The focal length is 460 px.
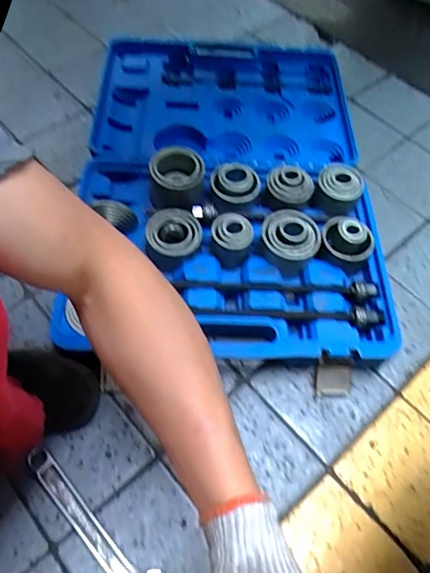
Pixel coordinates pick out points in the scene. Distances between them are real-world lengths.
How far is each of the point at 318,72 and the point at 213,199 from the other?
444 mm

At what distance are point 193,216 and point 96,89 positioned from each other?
1.312ft

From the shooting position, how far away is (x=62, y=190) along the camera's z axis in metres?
0.358

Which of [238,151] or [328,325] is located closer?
[328,325]

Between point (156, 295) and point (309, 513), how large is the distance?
1.229ft

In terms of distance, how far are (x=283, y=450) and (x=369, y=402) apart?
0.144 m

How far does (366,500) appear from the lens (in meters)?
0.583

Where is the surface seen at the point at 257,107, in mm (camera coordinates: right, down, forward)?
(86, -358, 923)

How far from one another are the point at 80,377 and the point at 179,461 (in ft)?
0.975

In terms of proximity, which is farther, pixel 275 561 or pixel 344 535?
pixel 344 535

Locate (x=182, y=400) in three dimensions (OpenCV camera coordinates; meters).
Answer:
(-0.025, 0.086, 0.349)

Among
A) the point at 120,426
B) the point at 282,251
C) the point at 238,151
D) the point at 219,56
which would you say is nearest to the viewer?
the point at 120,426

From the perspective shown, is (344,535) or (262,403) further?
(262,403)

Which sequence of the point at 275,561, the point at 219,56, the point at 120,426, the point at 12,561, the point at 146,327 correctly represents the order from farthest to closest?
the point at 219,56 → the point at 120,426 → the point at 12,561 → the point at 146,327 → the point at 275,561

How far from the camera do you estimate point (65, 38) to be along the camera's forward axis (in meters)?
1.019

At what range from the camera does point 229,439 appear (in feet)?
1.129

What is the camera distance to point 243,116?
0.913 m

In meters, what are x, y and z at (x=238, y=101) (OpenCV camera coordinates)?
(0.046, -0.367, 0.911)

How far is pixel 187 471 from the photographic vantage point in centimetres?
34.2

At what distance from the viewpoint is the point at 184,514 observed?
0.560 m

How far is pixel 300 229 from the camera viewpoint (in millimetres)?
699

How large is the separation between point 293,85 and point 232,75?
130 mm

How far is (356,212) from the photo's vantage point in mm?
787
